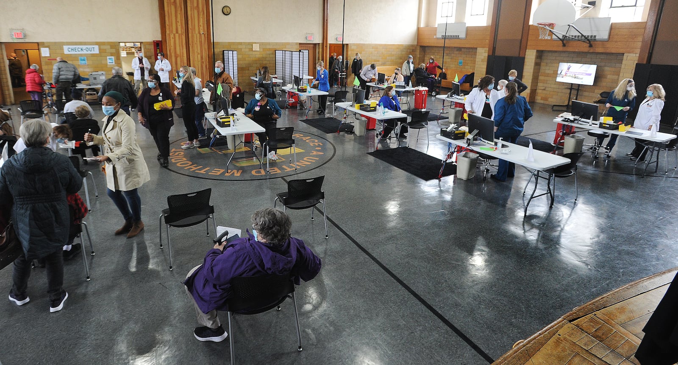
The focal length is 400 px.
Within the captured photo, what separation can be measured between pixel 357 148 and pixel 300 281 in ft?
16.6

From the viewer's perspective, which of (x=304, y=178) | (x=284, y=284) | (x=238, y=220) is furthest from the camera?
(x=304, y=178)

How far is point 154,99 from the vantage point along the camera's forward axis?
628 cm

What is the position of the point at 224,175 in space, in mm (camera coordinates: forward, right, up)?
(6688, -1923, 124)

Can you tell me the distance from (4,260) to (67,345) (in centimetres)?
81

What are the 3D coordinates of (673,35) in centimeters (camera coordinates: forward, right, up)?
(1092, 918, 402)

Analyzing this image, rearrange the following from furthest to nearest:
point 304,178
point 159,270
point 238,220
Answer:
point 304,178
point 238,220
point 159,270

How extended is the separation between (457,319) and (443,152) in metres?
5.40

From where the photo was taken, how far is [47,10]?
39.3 ft

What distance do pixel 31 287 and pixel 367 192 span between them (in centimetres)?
416

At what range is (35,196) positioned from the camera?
9.98 feet

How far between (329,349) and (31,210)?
8.20 ft

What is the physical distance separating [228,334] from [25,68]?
52.1 ft

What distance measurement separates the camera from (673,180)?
6844mm

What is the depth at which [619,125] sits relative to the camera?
7.22m

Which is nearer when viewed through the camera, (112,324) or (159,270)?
(112,324)

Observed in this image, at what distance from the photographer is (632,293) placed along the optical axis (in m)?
2.35

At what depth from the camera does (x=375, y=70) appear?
14.6m

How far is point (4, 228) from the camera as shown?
3.10 meters

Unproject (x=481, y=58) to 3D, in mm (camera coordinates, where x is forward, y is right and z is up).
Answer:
(16609, 5923, 5147)

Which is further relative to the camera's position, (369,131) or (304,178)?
(369,131)

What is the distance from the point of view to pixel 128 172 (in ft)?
13.7

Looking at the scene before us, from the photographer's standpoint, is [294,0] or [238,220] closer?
[238,220]
